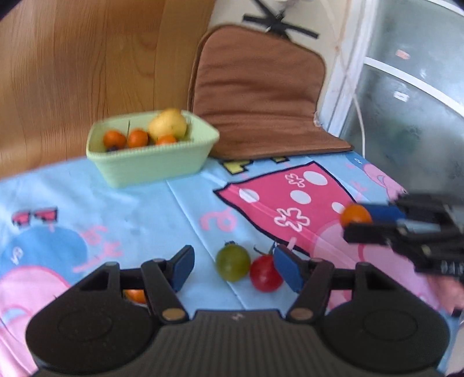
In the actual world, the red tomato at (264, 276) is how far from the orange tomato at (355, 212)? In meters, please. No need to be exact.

0.09 m.

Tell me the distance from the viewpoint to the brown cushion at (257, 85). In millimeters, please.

414 mm.

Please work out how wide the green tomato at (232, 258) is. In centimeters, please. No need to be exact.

3 cm.

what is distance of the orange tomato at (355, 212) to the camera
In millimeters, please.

150 mm.

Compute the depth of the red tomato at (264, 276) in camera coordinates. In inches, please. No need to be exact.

6 in.

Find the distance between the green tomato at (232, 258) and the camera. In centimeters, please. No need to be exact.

16 cm.

